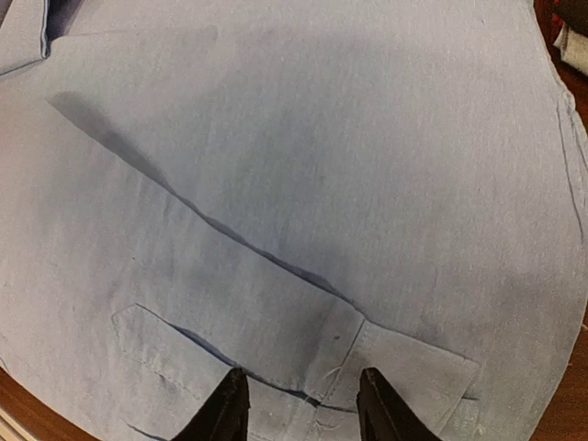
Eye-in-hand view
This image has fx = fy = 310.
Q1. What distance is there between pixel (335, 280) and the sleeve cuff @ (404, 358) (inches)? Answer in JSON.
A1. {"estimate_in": 2}

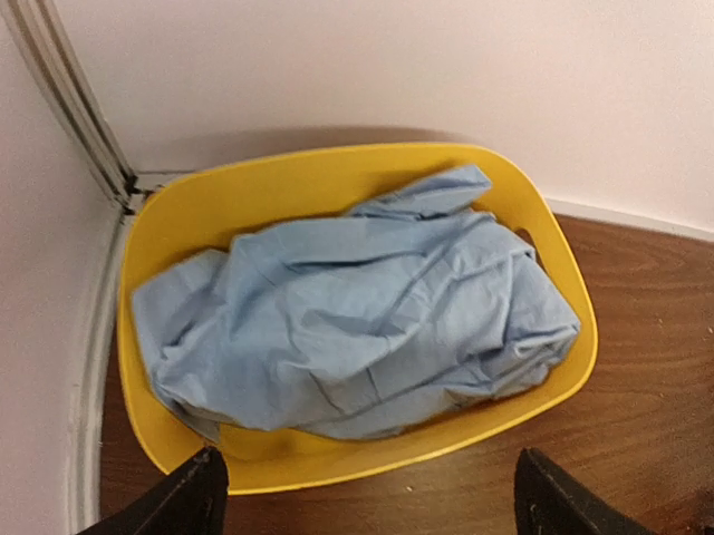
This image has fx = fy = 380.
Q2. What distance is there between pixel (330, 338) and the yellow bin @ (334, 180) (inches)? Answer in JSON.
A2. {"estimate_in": 5}

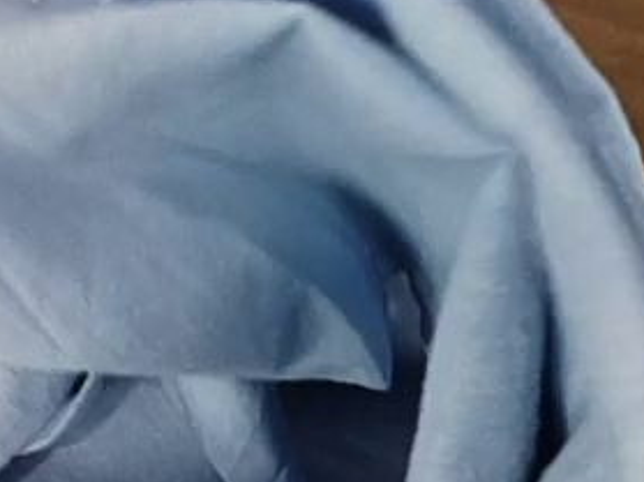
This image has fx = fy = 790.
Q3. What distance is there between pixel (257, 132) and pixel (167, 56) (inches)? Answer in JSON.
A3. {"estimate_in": 1}

